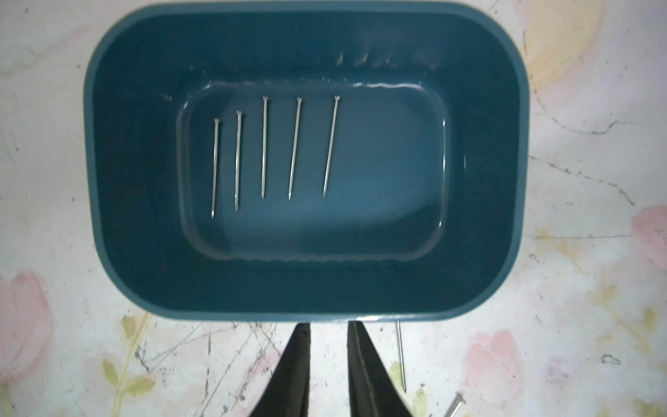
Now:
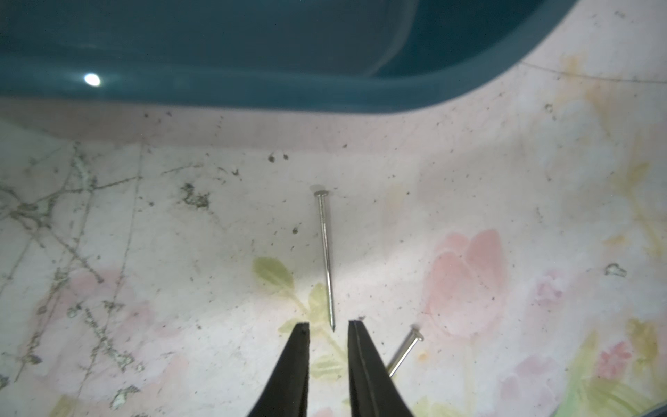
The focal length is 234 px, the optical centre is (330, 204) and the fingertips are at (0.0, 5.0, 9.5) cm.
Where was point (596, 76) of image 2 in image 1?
[562, 236]
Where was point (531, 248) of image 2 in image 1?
[537, 342]
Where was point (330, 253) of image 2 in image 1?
[401, 343]
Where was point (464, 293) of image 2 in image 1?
[492, 372]
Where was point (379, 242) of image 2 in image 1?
[431, 336]
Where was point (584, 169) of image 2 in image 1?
[566, 291]
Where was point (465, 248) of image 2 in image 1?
[488, 341]
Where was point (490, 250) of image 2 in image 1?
[507, 343]
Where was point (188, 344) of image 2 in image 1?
[319, 395]
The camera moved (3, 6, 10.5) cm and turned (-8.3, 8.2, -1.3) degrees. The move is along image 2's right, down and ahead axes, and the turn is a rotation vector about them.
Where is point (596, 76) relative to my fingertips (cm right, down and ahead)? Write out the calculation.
In image 1: (562, 236)
Lens distortion: small, but non-square pixels can throw off triangulation
Depth by eye ≈ 11.8 cm
Right of the camera ≈ 13.5 cm
Down from the camera ≈ -6.1 cm
From the fingertips = (right, down, depth) - fingertips = (13.5, -6.1, 11.8) - (0.0, 5.0, 9.5) = (13.5, -11.1, 2.3) cm
Between the fingers? no
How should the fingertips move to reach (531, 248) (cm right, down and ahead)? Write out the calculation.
In image 1: (537, 342)
Lens distortion: small
Without the rotation = (537, 342) rotated by (8.3, -8.2, 1.3) degrees = (471, 292)
Parallax in x = 471 - 531 = -60 px
Pixels from centre = 471 - 330 = 141 px
Depth = (focal length × move right - pixels from centre × move ahead) / parallax = (234 × 3 - 141 × 10.5) / (-60) = (702 - 1480.5) / (-60) = -778.5 / (-60) = 13.0 cm
Right of the camera = (x - centre x) × depth / focal length = (531 - 330) × 13.0 / 234 = 11.2 cm
Down from the camera = (y - centre y) × depth / focal length = (248 - 204) × 13.0 / 234 = 2.4 cm
From the fingertips = (right, down, depth) - fingertips = (11.2, 2.4, 13.0) - (0.0, 5.0, 9.5) = (11.2, -2.6, 3.5) cm
Between the fingers? no
